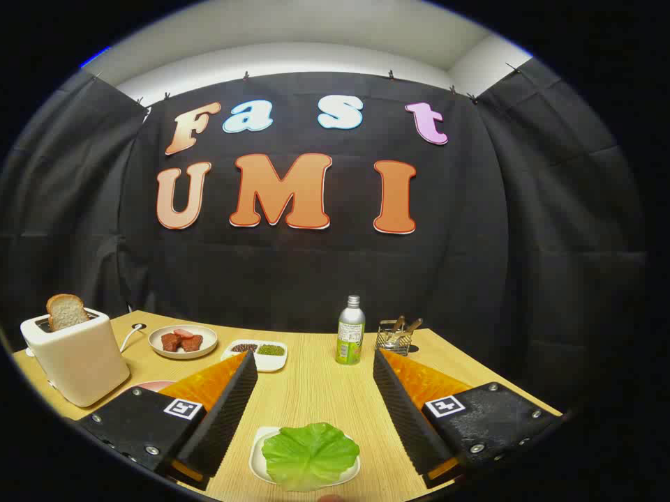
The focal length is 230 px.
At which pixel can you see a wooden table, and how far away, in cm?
(310,390), 39.1 cm

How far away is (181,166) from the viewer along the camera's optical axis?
0.801 metres

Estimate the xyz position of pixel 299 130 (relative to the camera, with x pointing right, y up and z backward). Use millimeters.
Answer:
(-129, 557, -786)

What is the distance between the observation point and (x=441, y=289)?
0.800 metres

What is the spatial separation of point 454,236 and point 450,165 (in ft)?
1.079

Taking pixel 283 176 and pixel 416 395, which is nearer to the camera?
pixel 416 395

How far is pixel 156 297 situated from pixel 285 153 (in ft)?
3.179

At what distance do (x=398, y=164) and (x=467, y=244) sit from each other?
1.408 feet

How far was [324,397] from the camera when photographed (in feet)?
1.211

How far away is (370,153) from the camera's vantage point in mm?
785

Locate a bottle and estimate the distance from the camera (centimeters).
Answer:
[350, 332], 49.7 centimeters

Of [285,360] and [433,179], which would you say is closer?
[285,360]

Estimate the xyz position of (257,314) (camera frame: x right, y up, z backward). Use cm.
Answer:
(-29.4, -27.8, -81.2)

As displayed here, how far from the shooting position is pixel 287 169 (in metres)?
0.787

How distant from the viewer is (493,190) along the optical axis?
73.2 centimetres

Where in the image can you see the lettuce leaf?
[310,455]

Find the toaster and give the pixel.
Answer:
[77, 356]

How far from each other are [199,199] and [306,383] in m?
0.855

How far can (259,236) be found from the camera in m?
0.803

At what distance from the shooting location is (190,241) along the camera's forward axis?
815 millimetres
